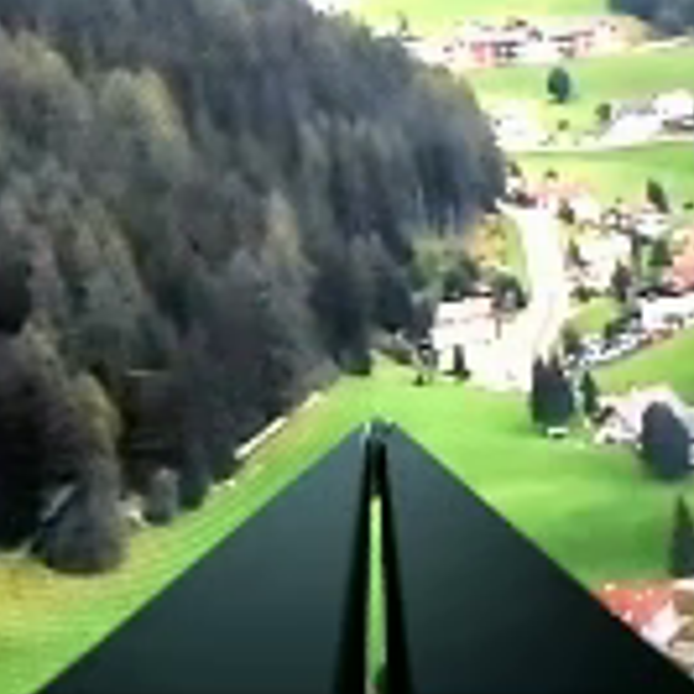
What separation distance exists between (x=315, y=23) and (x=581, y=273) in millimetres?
101

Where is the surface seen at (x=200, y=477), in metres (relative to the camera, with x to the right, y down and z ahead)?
(-0.037, 0.033, 0.322)

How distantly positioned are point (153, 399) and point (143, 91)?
3.12 inches

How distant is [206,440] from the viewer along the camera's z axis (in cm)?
32.2

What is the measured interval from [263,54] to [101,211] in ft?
0.196

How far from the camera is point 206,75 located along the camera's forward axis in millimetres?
324

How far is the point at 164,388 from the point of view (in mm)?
320

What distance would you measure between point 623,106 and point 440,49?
56 millimetres

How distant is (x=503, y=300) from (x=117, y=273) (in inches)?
4.14

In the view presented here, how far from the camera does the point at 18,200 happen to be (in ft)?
1.020

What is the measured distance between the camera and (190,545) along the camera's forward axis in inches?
12.58

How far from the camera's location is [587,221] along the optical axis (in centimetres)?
35.2

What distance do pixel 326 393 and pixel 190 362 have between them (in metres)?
0.037

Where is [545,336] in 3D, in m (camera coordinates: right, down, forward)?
(0.055, -0.003, 0.348)

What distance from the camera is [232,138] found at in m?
0.326

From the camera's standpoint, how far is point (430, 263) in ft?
1.116

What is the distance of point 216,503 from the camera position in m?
0.322

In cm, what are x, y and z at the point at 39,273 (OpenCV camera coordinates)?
(-7.7, -1.8, 31.2)
